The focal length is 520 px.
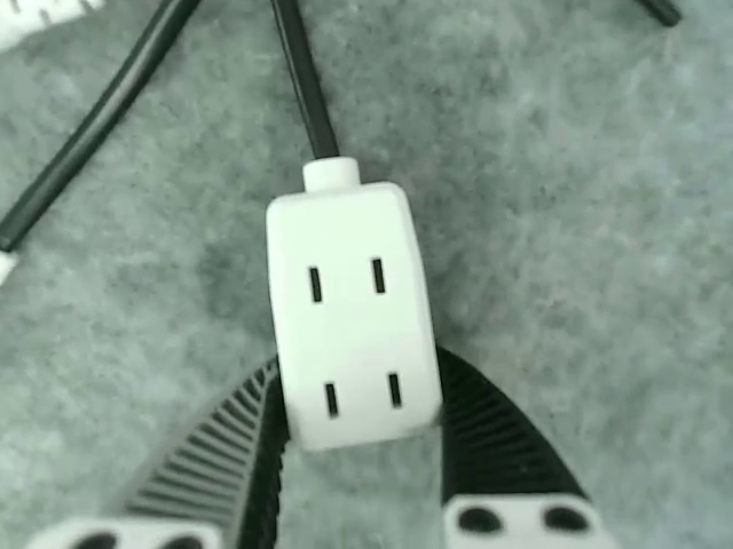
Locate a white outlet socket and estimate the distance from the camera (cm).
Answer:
(349,308), 10.1 cm

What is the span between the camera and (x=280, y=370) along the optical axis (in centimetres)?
10.9

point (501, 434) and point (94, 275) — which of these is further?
point (94, 275)

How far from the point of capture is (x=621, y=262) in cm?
13.1

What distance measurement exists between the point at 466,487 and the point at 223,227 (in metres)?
0.079

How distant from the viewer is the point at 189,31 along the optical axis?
0.368 ft

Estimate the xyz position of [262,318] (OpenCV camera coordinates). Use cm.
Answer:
(-2.3, 1.2, 13.1)

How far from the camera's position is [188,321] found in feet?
0.430

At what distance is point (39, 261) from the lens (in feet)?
0.413

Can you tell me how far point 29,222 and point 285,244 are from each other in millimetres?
66

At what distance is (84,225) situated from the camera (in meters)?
0.124

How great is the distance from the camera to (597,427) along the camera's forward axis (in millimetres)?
143

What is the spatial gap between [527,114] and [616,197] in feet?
0.098

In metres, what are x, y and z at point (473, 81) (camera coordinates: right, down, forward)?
(0.027, -0.044, 0.121)

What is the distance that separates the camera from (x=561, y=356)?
0.453 ft

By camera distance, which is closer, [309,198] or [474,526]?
[474,526]

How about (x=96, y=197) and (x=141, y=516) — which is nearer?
(x=141, y=516)

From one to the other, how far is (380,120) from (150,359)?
83 millimetres
